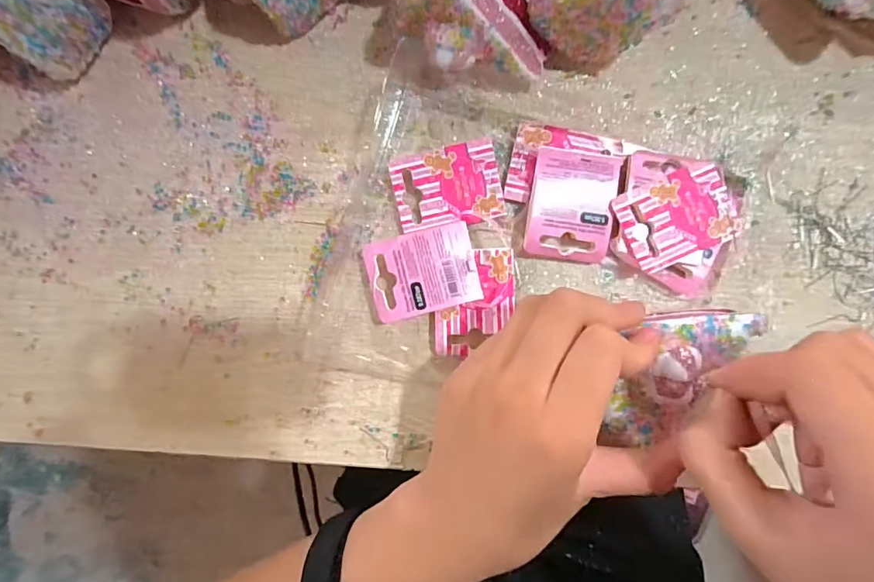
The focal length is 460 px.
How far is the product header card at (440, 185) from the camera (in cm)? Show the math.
Edge pixels: (394, 198), (500, 176)
True span ≈ 6.0 cm
Span in the image = √((500 − 394)² + (198 − 176)²) = 108 px
Distance from the camera = focal length × true span / span in the image = 460 × 6.0 / 108 = 25.6 cm
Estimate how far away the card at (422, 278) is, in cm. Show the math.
Edge pixels: (368, 286), (474, 259)
True span ≈ 6.0 cm
Span in the image = √((474 − 368)² + (286 − 259)²) = 109 px
Distance from the camera = focal length × true span / span in the image = 460 × 6.0 / 109 = 25.3 cm
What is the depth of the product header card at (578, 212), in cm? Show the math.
Edge pixels: (581, 151), (563, 261)
True span ≈ 6.1 cm
Span in the image = √((581 − 563)² + (261 − 151)²) = 111 px
Distance from the camera = focal length × true span / span in the image = 460 × 6.1 / 111 = 25.3 cm
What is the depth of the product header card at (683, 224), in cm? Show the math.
Edge pixels: (621, 240), (733, 196)
True span ≈ 6.4 cm
Span in the image = √((733 − 621)² + (240 − 196)²) = 120 px
Distance from the camera = focal length × true span / span in the image = 460 × 6.4 / 120 = 24.5 cm
